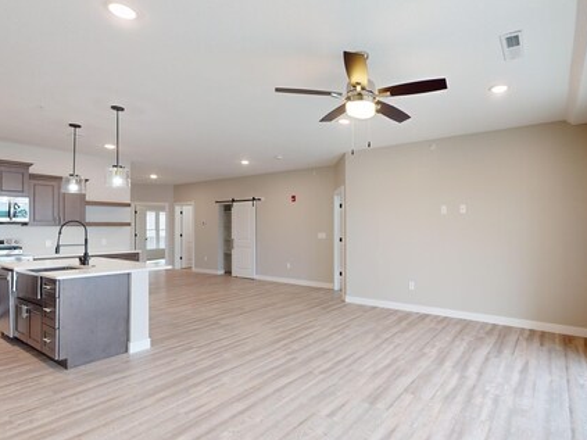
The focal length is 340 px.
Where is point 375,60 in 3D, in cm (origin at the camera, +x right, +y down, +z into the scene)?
(67, -127, 265)

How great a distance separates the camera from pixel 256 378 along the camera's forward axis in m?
3.07

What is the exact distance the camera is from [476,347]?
344 cm

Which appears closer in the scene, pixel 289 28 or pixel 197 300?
pixel 289 28

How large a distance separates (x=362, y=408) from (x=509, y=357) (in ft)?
5.97

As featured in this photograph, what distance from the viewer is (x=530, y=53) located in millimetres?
2322

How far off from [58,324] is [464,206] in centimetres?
480

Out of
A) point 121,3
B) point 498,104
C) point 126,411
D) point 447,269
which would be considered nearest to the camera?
point 121,3

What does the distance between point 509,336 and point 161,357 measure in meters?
3.90

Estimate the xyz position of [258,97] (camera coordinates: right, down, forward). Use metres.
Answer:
(-0.31, -1.25, 3.63)

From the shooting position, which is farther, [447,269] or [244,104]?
[447,269]

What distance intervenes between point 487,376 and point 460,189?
2.68m

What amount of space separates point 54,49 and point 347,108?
2.23m

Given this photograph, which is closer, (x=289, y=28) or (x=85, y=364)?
(x=289, y=28)

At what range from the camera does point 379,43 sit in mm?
2414

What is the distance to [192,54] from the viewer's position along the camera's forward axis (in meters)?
2.82

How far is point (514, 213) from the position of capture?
409cm

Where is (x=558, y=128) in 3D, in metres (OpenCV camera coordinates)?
(3.29, -1.14, 3.73)

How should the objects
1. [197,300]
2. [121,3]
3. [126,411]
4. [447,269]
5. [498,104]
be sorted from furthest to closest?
[197,300]
[447,269]
[498,104]
[126,411]
[121,3]

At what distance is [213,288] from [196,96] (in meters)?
4.86

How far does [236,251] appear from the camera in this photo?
9243 millimetres

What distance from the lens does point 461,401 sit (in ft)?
7.88

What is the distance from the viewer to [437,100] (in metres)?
3.39
